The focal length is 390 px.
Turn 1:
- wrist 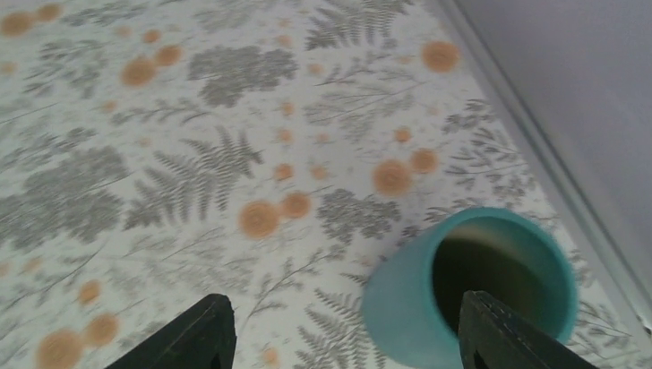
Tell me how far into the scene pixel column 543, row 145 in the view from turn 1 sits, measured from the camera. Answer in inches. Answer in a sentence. Pixel column 543, row 145 in the view from turn 1 appears at a camera distance of 16.6 inches.
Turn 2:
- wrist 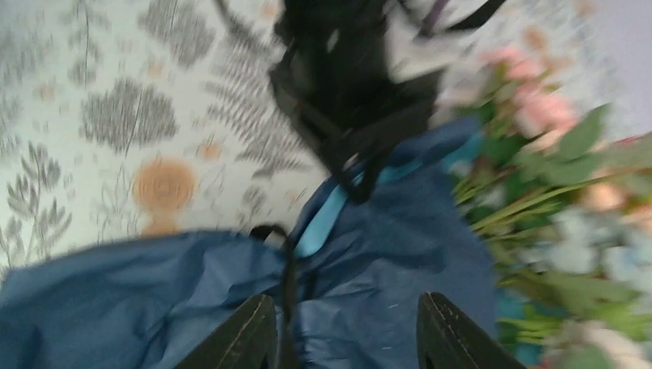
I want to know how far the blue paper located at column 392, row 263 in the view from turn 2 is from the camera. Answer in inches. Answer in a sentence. The estimated depth of the blue paper located at column 392, row 263 in the view from turn 2 from the camera is 9.9 inches.
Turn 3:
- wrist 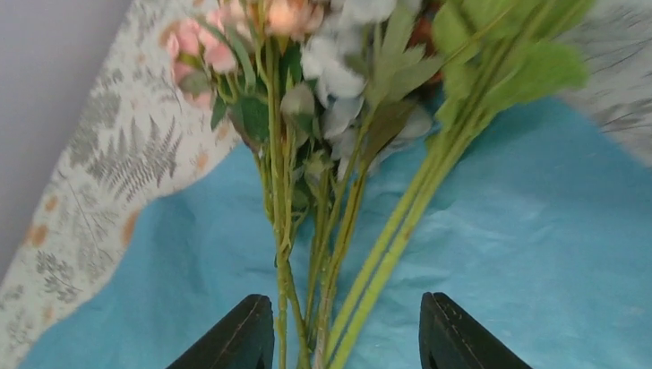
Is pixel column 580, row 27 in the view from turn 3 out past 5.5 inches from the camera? yes
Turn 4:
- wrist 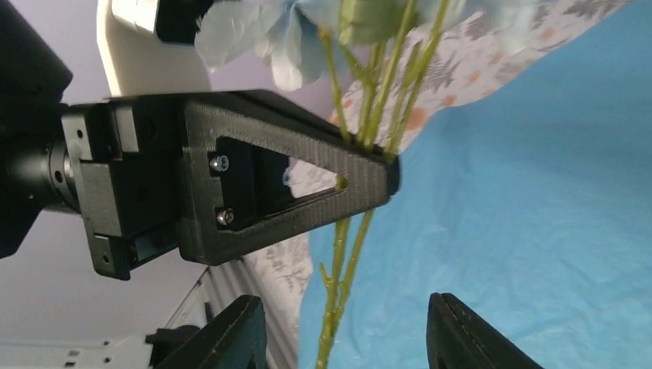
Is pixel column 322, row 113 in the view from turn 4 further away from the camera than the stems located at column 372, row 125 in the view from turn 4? yes
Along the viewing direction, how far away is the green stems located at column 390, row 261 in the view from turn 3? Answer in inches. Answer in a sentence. From the lens, the green stems located at column 390, row 261 in the view from turn 3 is about 8.7 inches away.
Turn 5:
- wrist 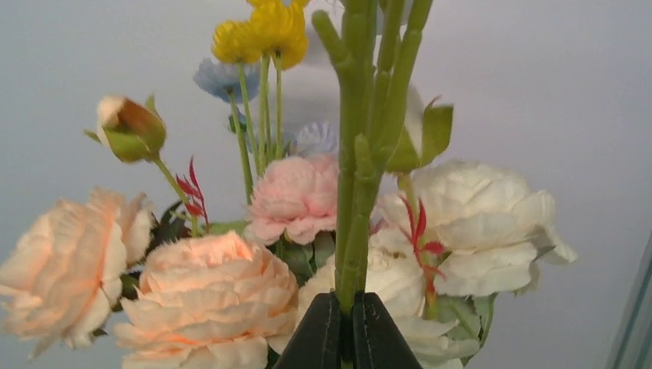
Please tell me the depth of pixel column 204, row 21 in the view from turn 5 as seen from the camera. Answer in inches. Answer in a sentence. The camera sees pixel column 204, row 21 in the view from turn 5 at a depth of 17.1 inches.
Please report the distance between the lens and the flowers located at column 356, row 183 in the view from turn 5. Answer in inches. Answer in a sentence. The z-distance from the camera to the flowers located at column 356, row 183 in the view from turn 5 is 3.3 inches.
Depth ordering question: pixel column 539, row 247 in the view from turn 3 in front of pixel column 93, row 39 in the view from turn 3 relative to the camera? yes
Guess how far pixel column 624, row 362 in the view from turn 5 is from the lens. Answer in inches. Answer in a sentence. In camera coordinates, pixel column 624, row 362 in the view from turn 5 has a depth of 18.5 inches.
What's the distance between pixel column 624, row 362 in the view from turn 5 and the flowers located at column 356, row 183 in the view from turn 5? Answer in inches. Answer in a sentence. distance from pixel column 624, row 362 in the view from turn 5 to the flowers located at column 356, row 183 in the view from turn 5 is roughly 22.9 inches
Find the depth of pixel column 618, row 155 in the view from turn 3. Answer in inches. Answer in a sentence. Pixel column 618, row 155 in the view from turn 3 sits 7.9 inches from the camera.
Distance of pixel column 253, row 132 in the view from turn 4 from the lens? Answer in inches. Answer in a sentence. The camera sees pixel column 253, row 132 in the view from turn 4 at a depth of 5.4 inches.
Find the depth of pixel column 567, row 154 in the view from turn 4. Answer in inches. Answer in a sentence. Measured from the camera, pixel column 567, row 154 in the view from turn 4 is 13.7 inches away.
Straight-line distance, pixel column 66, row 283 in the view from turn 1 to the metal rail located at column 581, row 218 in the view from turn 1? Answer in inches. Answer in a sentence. The estimated distance from the metal rail located at column 581, row 218 in the view from turn 1 to pixel column 66, row 283 in the view from turn 1 is 20.7 inches.
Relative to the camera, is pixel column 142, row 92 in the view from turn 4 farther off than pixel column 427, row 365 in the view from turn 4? no
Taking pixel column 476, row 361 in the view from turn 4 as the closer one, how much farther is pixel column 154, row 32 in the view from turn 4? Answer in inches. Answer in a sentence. Pixel column 154, row 32 in the view from turn 4 is more remote from the camera than pixel column 476, row 361 in the view from turn 4 by 3.1 inches.
